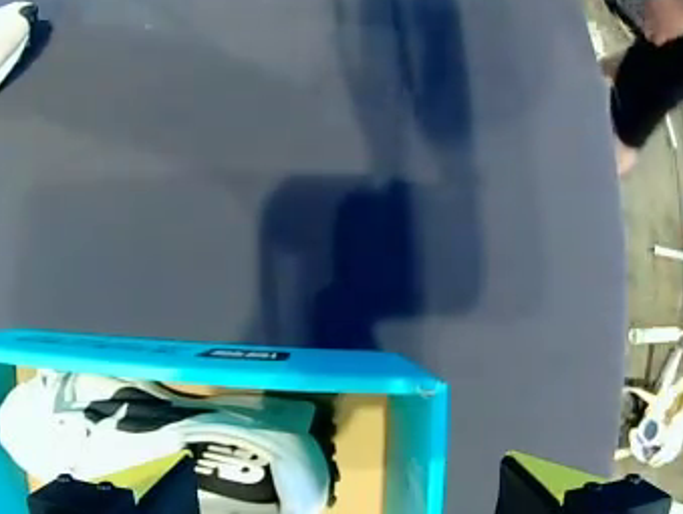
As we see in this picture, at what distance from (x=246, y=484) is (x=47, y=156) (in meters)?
0.363

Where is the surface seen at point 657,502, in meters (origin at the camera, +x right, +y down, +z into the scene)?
(0.061, 0.045, 0.055)

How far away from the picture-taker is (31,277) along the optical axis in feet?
1.092

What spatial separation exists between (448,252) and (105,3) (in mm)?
470

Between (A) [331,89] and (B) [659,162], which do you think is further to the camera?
(B) [659,162]

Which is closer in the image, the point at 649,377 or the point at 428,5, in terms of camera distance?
the point at 428,5

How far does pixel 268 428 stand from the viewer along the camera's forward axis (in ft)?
0.844

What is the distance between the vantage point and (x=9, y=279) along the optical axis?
0.332 m

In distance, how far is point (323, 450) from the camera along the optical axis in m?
0.293

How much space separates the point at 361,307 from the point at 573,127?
0.280 m

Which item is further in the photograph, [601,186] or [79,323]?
[601,186]

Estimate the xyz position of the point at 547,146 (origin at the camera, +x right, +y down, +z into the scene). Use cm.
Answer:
(19.6, -11.0, 36.7)

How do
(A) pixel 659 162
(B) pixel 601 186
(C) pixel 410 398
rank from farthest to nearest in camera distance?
(A) pixel 659 162
(B) pixel 601 186
(C) pixel 410 398

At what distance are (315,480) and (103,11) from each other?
514mm

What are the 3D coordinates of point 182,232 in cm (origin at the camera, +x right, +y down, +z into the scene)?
(-13.4, -2.2, 34.3)

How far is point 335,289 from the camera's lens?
13.45 inches

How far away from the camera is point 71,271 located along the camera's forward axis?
0.335 m

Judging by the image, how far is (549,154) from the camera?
36.6cm

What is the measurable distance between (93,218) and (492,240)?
357 millimetres

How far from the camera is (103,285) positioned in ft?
1.098

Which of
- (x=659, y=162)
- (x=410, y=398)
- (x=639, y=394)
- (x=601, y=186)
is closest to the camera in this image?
(x=410, y=398)

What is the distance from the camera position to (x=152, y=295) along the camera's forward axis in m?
0.335

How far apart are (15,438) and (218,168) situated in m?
0.290
